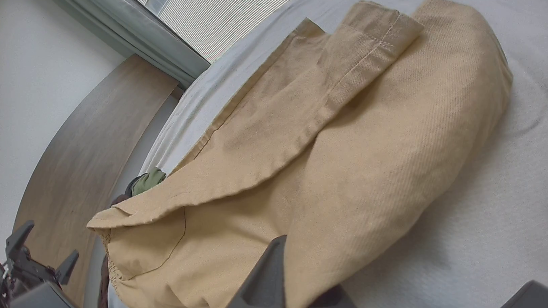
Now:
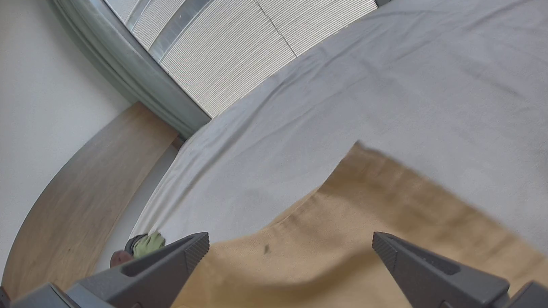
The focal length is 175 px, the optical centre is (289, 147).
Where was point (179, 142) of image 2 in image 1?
[179, 92]
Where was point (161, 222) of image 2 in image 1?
[163, 161]
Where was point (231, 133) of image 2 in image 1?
[235, 60]
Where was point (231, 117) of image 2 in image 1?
[234, 52]
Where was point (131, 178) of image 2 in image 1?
[131, 130]
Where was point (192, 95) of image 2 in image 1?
[190, 40]
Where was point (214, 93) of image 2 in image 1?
[214, 36]
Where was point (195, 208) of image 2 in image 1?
[196, 132]
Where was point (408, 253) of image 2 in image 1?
on the gripper
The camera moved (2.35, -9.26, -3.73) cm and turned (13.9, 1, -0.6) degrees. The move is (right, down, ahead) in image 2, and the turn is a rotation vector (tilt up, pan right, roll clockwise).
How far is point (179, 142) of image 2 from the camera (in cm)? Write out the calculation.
Same point in image 1: (179, 92)
Lens distortion: too large to triangulate
Depth by eye ≈ 115.7 cm
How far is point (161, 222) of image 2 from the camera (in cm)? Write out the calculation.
Same point in image 1: (163, 161)
Lens distortion: too large to triangulate
Depth by eye ≈ 44.0 cm
